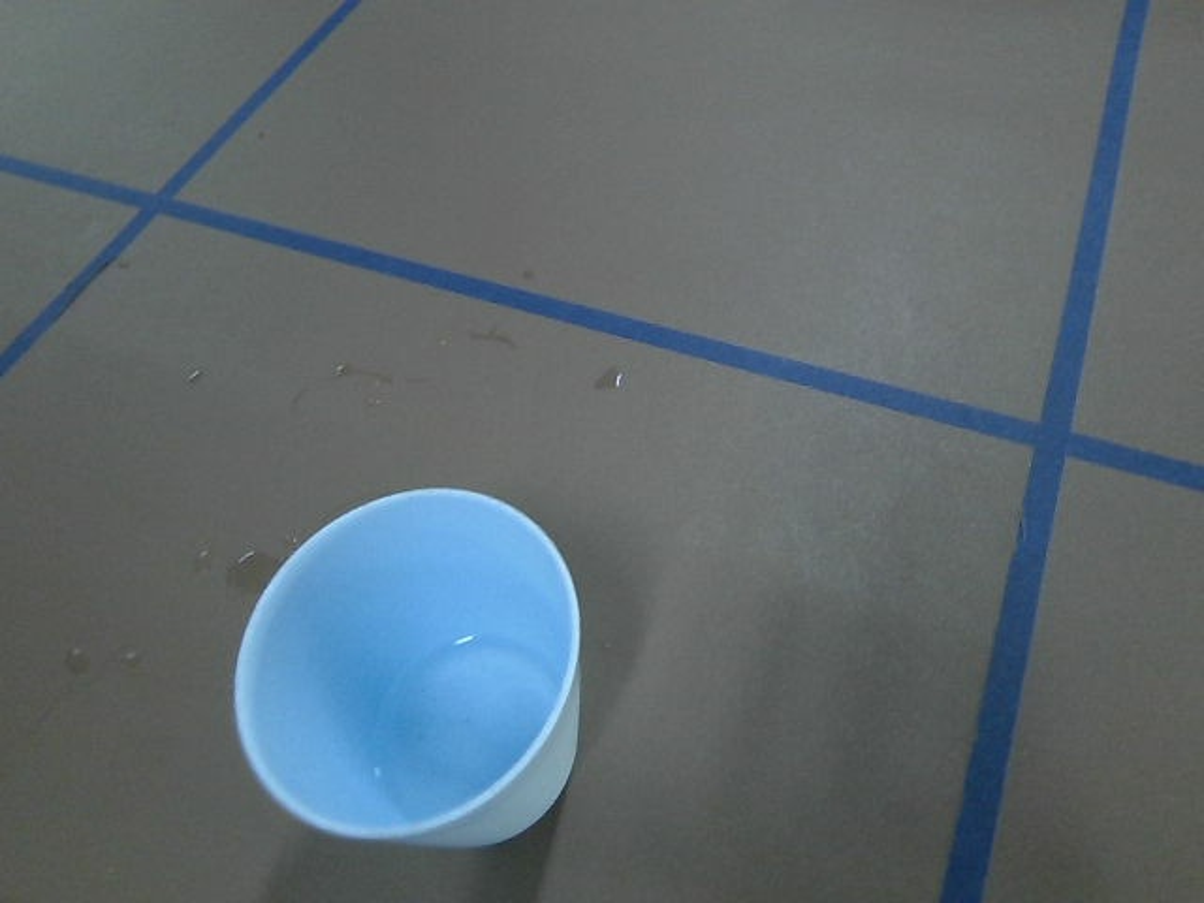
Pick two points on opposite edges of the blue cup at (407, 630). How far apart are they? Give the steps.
Physical size ≈ 7.8 cm
Edges: (407, 493), (407, 841)
Size in pixels = 841 - 493 = 348 px
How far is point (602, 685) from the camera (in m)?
0.27
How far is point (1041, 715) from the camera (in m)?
0.25
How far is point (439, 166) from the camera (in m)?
0.40
